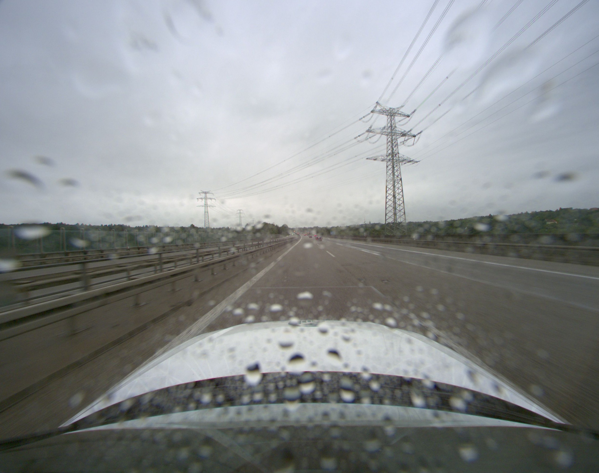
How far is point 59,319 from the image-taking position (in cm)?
303

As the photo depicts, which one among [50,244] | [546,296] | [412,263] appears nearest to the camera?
[546,296]

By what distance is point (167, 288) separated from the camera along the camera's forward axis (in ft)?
21.0

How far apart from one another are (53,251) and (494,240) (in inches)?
1611

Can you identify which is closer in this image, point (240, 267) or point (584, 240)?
point (240, 267)

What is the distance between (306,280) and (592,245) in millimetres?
16124

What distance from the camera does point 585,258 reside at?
458 inches

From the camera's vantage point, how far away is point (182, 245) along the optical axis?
4554cm

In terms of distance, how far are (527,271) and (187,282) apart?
12.7 meters

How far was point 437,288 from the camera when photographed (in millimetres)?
6281

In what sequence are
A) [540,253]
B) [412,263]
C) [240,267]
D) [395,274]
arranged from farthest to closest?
1. [540,253]
2. [412,263]
3. [240,267]
4. [395,274]

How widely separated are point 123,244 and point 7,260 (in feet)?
41.5

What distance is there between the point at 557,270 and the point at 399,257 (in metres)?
7.10

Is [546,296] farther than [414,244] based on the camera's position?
No

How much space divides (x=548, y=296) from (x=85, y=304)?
30.5 feet

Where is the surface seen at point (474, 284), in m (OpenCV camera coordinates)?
(5.15, 1.46, 6.75)

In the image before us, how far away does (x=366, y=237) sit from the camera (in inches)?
2261

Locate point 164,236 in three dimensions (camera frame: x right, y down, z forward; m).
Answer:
(-24.71, 0.26, 39.87)

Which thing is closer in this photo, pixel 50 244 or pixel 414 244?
pixel 50 244

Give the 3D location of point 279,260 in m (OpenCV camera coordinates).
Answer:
(-1.50, 1.57, 13.87)

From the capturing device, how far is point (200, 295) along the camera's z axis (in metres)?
5.89

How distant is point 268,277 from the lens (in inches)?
334

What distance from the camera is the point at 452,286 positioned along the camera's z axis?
21.0 ft
